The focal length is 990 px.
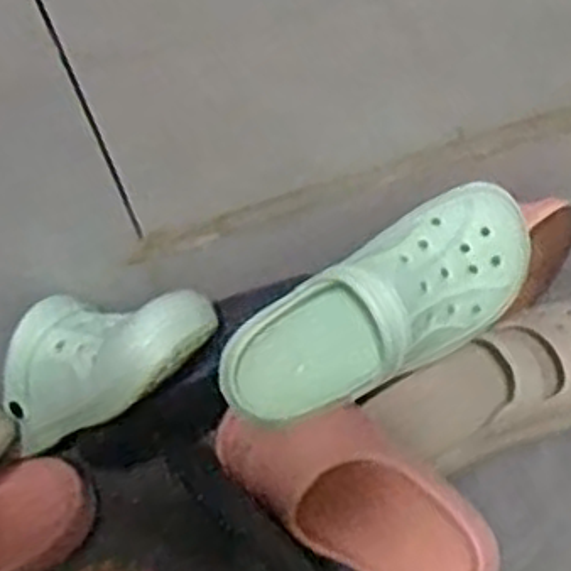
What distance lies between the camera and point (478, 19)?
0.677 metres

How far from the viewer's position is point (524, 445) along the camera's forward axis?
2.616ft

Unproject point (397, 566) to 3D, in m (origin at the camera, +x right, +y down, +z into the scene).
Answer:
(0.082, 0.197, 0.732)

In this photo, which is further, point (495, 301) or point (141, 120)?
point (495, 301)

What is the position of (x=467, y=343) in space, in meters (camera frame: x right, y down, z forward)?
(0.144, 0.045, 0.783)

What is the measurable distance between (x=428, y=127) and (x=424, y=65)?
0.208ft

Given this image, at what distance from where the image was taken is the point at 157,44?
24.70 inches

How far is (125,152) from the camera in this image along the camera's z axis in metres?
0.696

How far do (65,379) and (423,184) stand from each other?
12.21 inches

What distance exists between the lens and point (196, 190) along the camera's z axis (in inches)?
29.26

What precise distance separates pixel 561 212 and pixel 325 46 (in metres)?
0.267

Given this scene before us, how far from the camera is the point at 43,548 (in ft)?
2.620

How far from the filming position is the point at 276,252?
0.809 metres

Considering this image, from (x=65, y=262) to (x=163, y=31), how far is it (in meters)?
0.223

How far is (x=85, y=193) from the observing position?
2.362 ft

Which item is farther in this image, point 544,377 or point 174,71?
point 544,377

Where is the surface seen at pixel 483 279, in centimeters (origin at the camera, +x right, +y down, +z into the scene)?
(14.8, -0.5, 73.5)

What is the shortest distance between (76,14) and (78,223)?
0.633 feet

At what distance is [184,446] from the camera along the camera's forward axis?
0.825 m

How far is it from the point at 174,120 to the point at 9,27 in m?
0.141
